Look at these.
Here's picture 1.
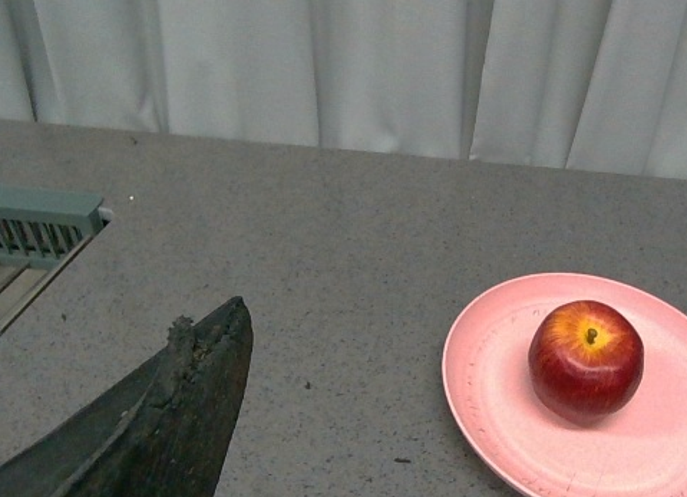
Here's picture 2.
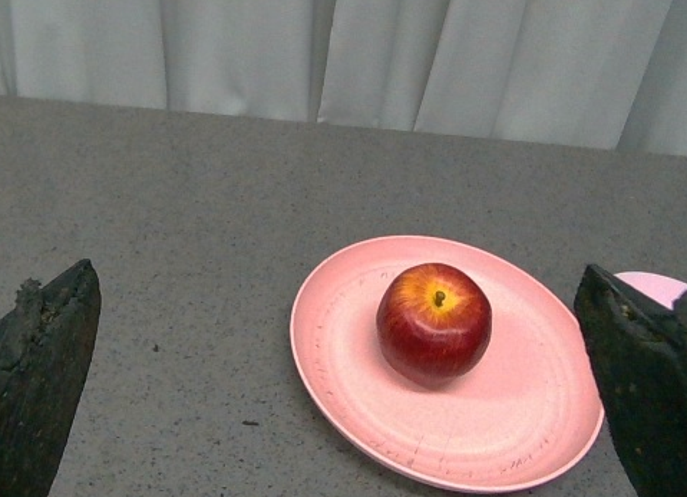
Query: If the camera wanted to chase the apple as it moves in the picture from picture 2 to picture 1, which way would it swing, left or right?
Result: right
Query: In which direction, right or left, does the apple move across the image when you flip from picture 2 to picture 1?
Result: right
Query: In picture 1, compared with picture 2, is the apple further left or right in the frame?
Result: right
